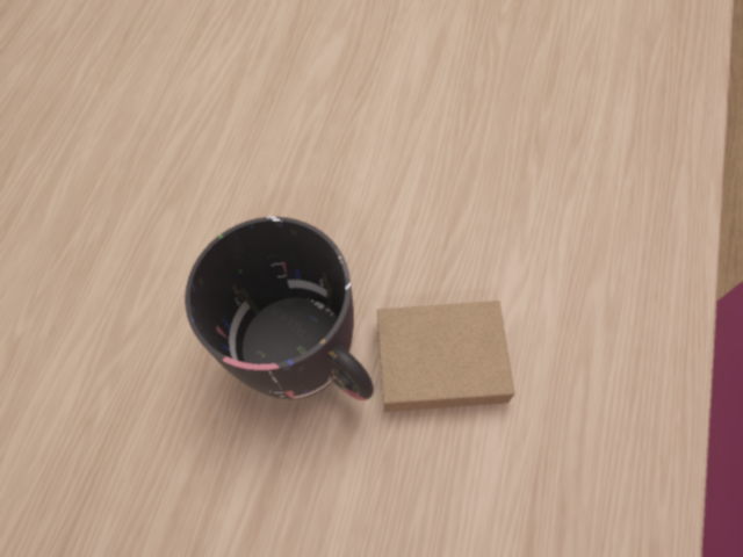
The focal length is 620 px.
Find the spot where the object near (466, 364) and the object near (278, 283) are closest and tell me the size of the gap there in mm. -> 11 mm
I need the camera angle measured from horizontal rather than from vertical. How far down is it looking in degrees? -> 66°
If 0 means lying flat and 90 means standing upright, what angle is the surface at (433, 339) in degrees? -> 0°
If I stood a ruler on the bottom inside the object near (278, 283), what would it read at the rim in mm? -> 102 mm
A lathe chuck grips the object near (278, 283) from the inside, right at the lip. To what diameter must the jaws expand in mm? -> 89 mm
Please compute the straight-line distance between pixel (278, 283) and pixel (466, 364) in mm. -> 144 mm
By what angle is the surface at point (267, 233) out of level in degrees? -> 90°
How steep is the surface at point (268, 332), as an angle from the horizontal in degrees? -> 0°
